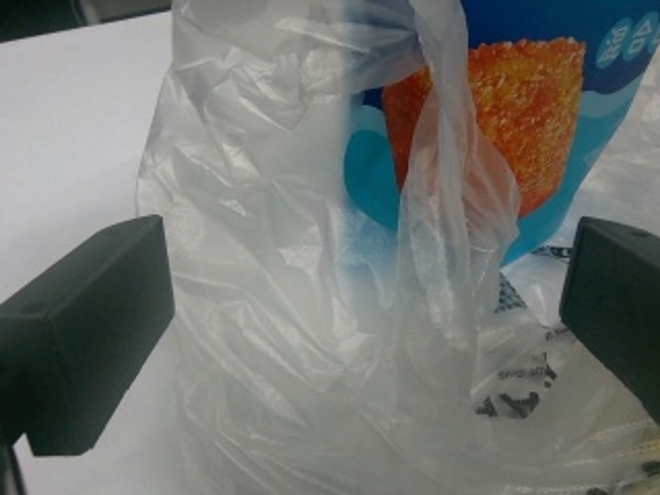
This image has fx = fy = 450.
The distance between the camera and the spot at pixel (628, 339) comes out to 7.7 cm.
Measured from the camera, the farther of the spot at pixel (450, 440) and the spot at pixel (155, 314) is the spot at pixel (450, 440).
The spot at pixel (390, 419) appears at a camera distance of 15.0 cm.
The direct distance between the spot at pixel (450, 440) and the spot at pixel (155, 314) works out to 10.3 cm.
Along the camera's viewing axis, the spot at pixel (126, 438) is 15.6 cm out.
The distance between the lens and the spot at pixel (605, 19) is 15.2 cm.
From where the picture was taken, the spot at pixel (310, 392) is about 15.9 cm away.
